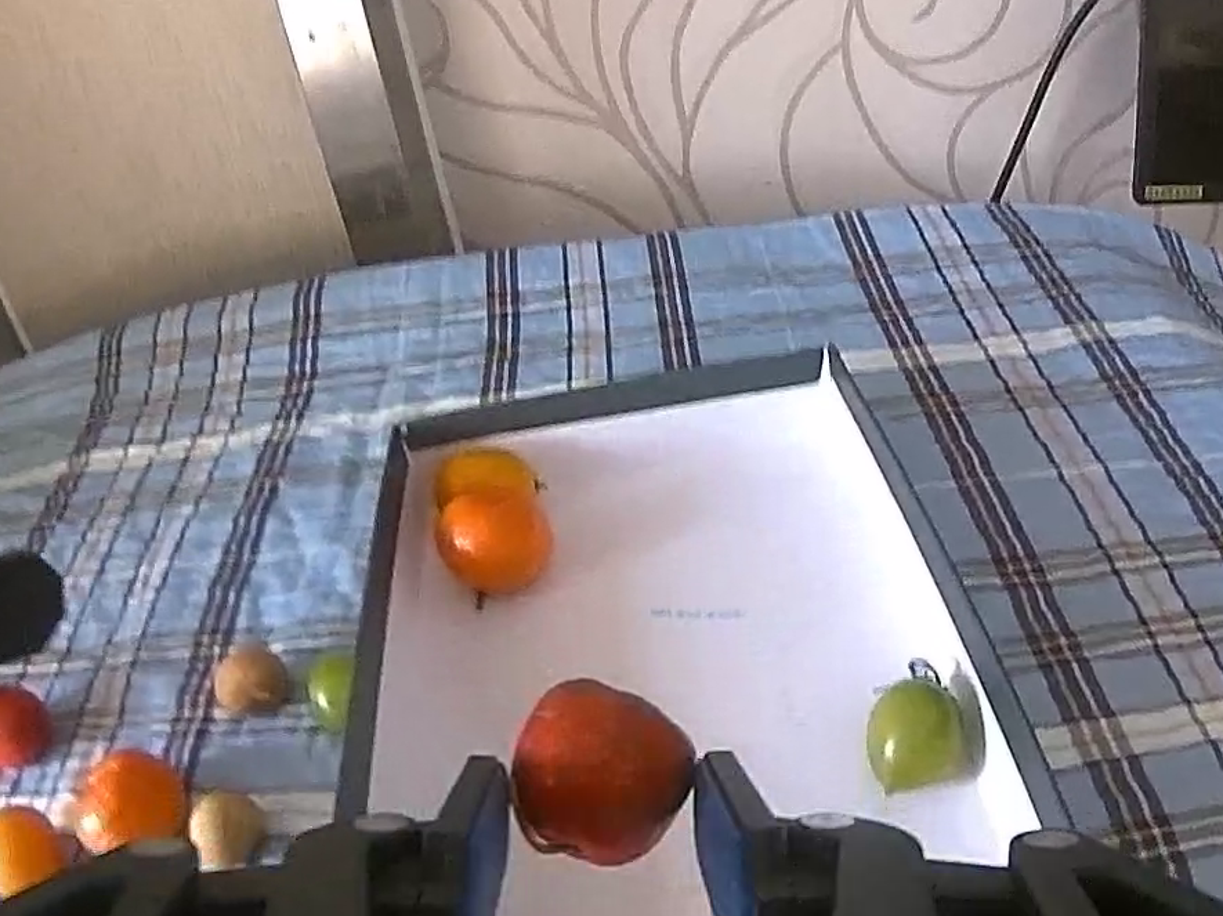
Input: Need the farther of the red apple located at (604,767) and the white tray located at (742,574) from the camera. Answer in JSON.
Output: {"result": "white tray"}
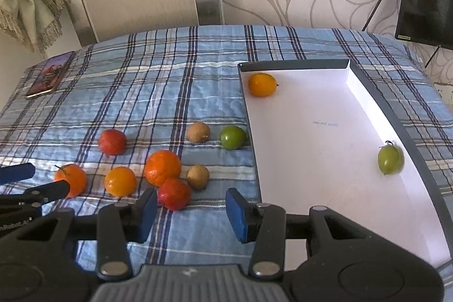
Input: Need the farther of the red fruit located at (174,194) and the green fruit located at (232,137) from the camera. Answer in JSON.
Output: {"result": "green fruit"}
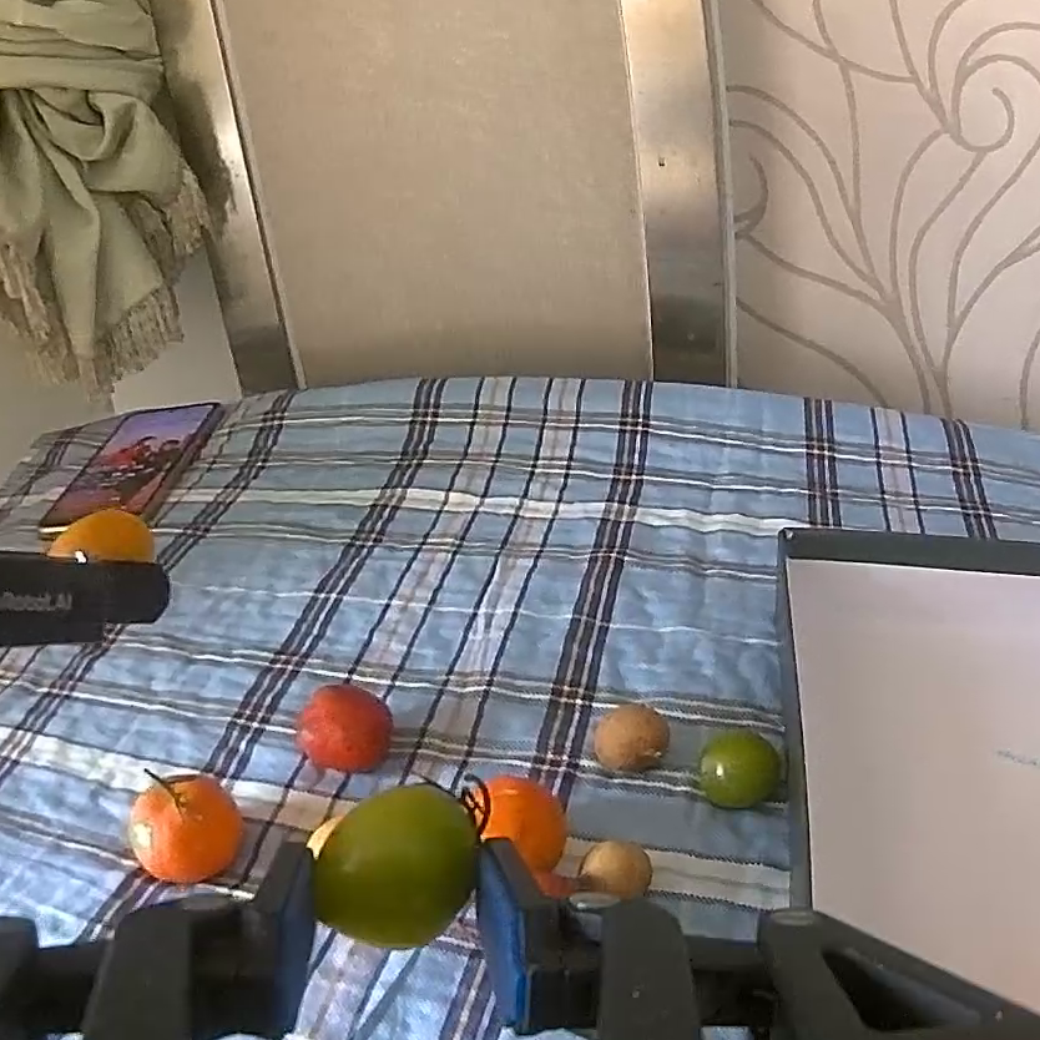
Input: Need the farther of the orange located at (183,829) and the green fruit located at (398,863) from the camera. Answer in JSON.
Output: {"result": "orange"}
